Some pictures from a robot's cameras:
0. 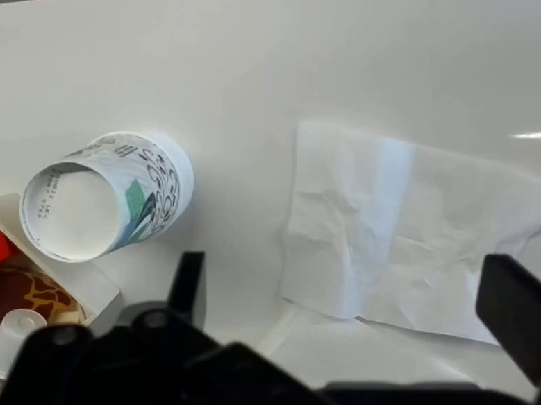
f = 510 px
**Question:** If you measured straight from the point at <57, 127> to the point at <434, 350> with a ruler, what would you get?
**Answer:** ~39.4 centimeters

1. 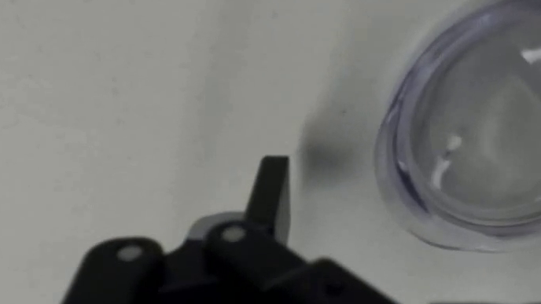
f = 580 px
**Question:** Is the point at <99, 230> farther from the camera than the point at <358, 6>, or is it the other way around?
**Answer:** the point at <99, 230>

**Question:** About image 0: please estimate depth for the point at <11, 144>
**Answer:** ~44.5 centimeters

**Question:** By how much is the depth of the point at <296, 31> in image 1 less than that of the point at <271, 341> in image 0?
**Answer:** 31.9 centimeters

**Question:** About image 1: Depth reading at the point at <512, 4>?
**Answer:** ~14.8 centimeters

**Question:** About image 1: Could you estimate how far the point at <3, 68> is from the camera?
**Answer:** ~15.6 centimeters

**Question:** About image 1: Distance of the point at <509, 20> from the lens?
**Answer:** ~15.0 centimeters

